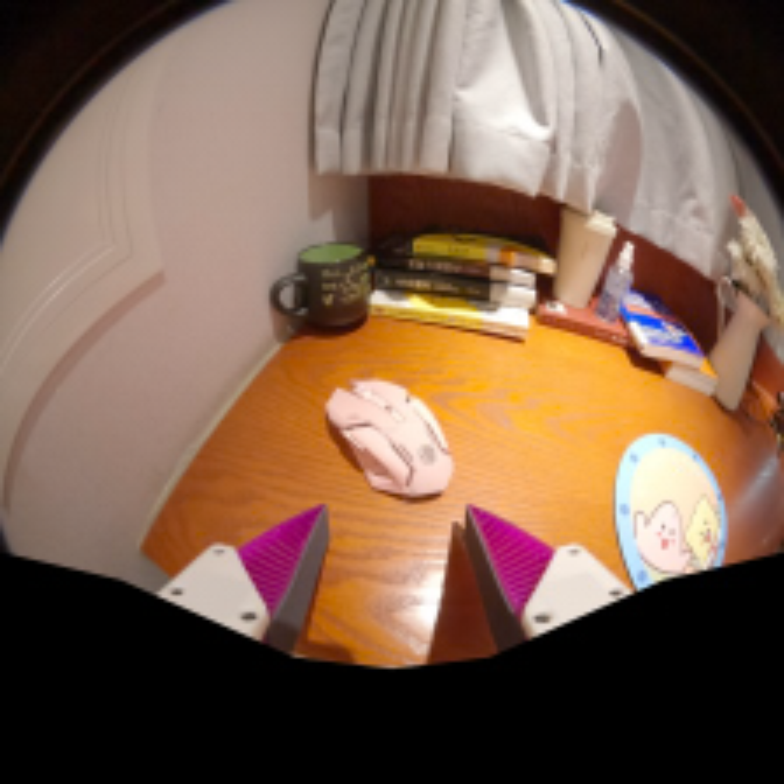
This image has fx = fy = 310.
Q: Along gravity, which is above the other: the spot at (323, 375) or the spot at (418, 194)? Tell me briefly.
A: The spot at (418, 194) is higher.
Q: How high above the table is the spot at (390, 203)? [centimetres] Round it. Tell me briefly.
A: Its height is 12cm.
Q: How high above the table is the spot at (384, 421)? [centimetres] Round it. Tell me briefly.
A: Its height is 4cm.
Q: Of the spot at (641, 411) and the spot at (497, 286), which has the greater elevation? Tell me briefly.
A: It's the spot at (497, 286).
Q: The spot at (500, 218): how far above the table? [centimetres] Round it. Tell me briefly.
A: Its height is 12cm.
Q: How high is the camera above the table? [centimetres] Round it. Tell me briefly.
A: It's 21cm up.
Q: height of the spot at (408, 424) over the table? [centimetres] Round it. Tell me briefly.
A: It's 4cm up.
